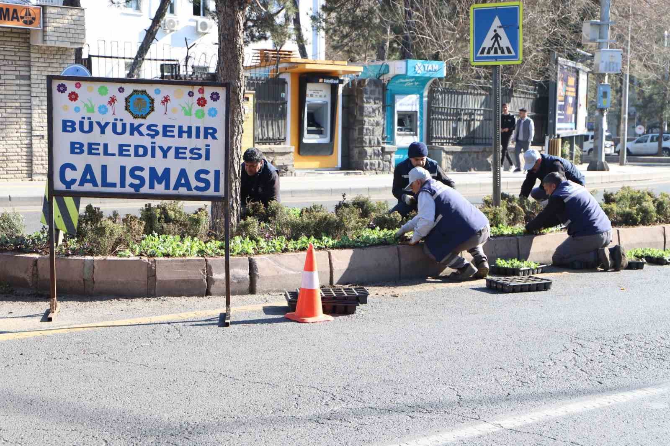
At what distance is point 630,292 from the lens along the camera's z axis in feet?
25.6

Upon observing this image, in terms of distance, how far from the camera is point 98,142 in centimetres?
646

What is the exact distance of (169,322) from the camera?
6.25 meters

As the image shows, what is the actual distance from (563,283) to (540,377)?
10.7ft

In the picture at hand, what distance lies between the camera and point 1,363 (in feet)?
17.0

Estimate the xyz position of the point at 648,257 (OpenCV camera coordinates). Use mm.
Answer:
(3673, 410, 9422)

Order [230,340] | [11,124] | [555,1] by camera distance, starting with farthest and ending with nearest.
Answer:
[555,1] > [11,124] > [230,340]

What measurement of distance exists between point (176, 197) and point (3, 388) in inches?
89.4

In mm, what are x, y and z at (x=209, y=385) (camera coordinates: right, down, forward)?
(-756, 980, 4844)

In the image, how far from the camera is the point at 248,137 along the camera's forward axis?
20.9 metres

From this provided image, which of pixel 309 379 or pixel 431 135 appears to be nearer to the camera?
pixel 309 379

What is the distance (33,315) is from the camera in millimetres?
6371

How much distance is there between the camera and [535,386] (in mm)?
4961

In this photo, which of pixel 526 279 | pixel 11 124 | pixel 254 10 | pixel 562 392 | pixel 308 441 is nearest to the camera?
pixel 308 441

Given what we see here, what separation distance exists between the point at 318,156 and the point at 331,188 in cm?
456

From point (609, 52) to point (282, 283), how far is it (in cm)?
1991

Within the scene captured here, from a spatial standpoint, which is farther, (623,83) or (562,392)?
(623,83)

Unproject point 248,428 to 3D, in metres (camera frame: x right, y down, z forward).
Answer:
(-0.45, 1.07, 4.20)

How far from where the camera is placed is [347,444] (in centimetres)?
402

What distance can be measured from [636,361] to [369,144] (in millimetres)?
18469

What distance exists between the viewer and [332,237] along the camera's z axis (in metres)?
8.30

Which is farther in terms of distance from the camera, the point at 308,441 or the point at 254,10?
the point at 254,10

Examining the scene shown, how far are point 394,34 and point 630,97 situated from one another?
3627 cm
